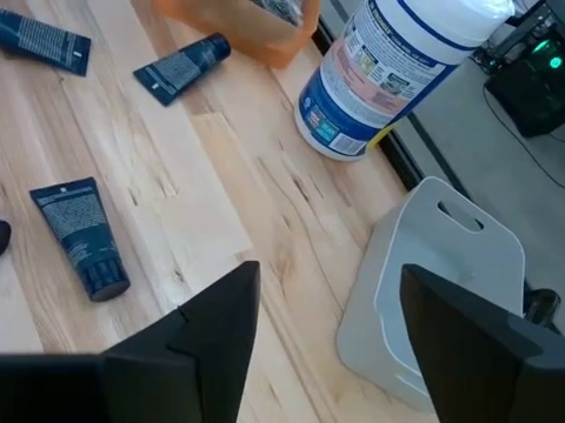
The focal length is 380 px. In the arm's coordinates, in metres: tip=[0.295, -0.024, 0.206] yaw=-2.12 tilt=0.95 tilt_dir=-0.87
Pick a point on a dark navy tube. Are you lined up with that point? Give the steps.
Dark navy tube: at (167, 76)
Spot straight below the gripper: (185, 372)
Offset right in the picture ≈ -0.061 m
Offset up in the picture ≈ 0.272 m
Picture right, in the arm's axes = (cos(yaw), sin(yaw)) = (cos(-2.12), sin(-2.12)) = (-0.522, -0.853)
Picture up, in the arm's axes = (-sin(yaw), cos(yaw)) = (0.853, -0.522)
Move = offset right × picture right + offset up × picture up = -0.061 × (-0.522, -0.853) + 0.272 × (0.853, -0.522) = (0.264, -0.090) m
New position = tip + move = (0.295, -0.024) + (0.264, -0.090) = (0.559, -0.114) m
Distance to move = √(0.264² + (-0.090)²) = 0.279 m
Lined up (within 0.02 m)? 0.279 ≥ 0.02, so no
